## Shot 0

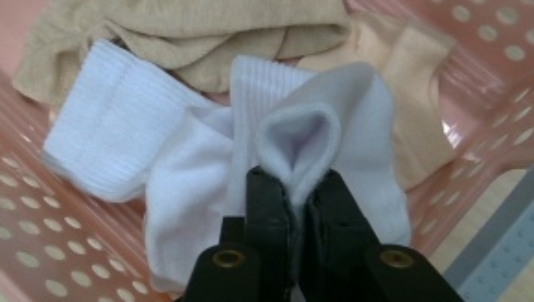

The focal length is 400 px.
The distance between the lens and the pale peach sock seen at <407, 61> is 19.5cm.
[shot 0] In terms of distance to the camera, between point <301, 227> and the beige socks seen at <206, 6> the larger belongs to the beige socks seen at <206, 6>.
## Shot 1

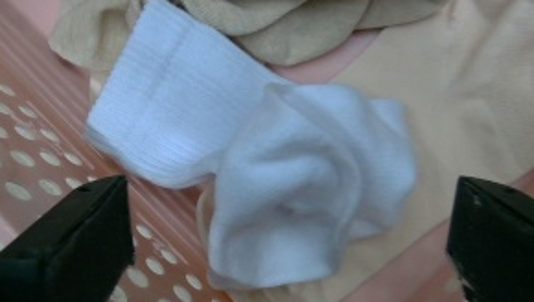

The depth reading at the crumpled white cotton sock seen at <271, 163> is 12.8cm.
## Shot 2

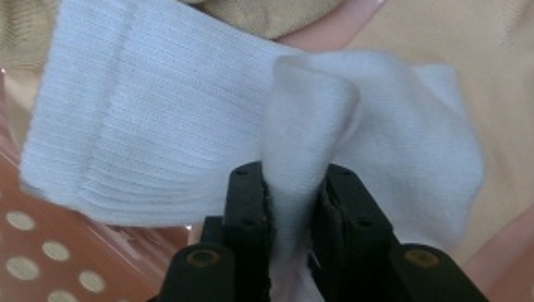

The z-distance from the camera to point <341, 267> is 7.4cm.
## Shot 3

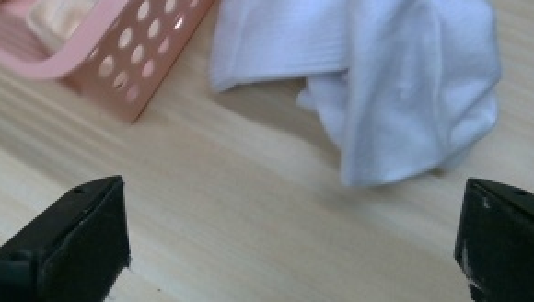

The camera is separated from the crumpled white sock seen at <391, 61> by 16.9cm.
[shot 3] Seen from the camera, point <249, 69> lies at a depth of 20.1cm.
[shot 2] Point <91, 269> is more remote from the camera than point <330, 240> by 4.7cm.
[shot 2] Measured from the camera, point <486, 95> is 13.2cm away.
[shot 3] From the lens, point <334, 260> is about 19.5cm away.
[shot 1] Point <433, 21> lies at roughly 17.7cm from the camera.
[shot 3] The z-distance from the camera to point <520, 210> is 7.6cm.
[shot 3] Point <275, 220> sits 20.2cm from the camera.
